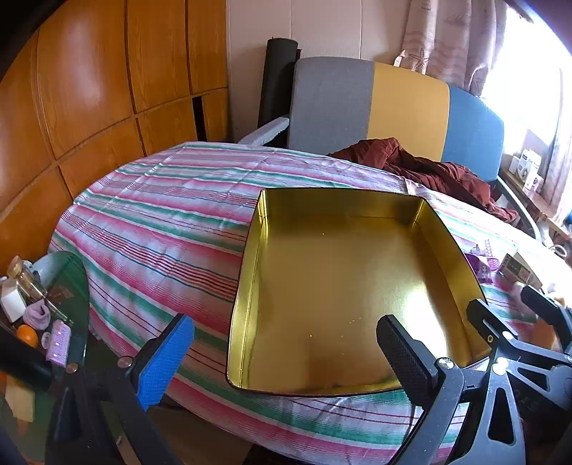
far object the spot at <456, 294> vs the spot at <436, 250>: the spot at <436, 250>
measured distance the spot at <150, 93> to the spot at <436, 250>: 43.3 inches
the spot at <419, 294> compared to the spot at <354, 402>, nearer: the spot at <354, 402>
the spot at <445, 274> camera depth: 10.2 inches
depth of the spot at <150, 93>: 24.6 inches
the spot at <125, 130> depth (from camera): 23.5 inches
